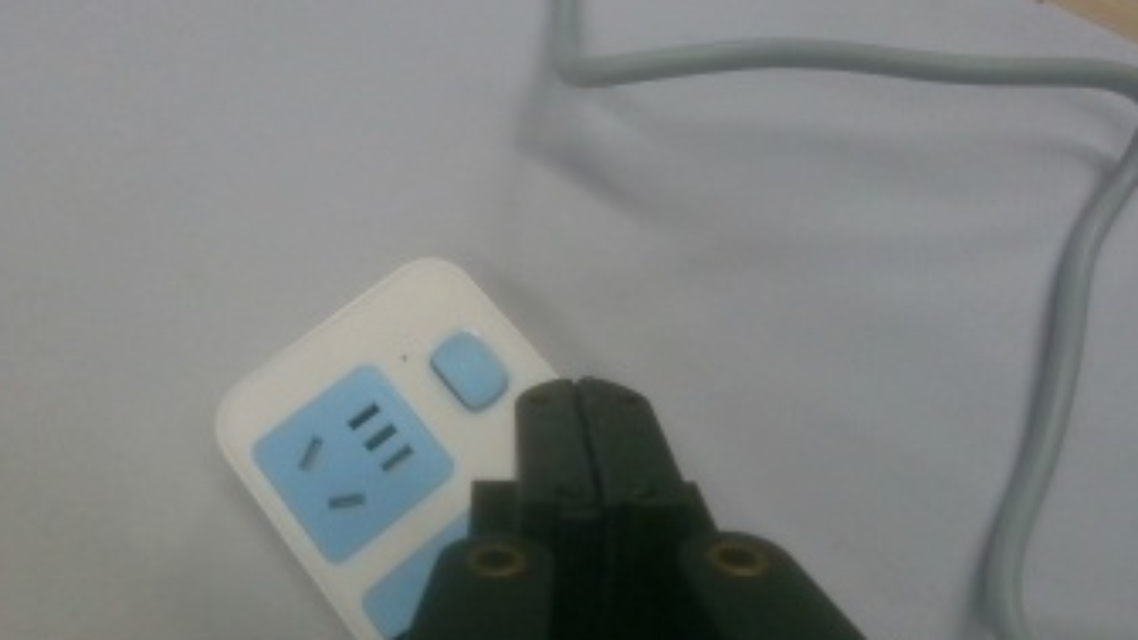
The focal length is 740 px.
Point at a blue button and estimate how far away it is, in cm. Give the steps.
Pixel: (465, 367)
Endpoints: (444, 340), (495, 399)
Apparent size = sqrt((495 - 444)**2 + (399 - 340)**2) = 78 px
Real size ~ 1.8 cm
Distance from the camera = focal length * real size / apparent size = 740 * 1.8 / 78 = 17.1 cm
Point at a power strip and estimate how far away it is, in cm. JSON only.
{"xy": [353, 441], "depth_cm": 16.5}
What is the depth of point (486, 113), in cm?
22.7
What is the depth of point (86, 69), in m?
0.231
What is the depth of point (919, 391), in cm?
20.1
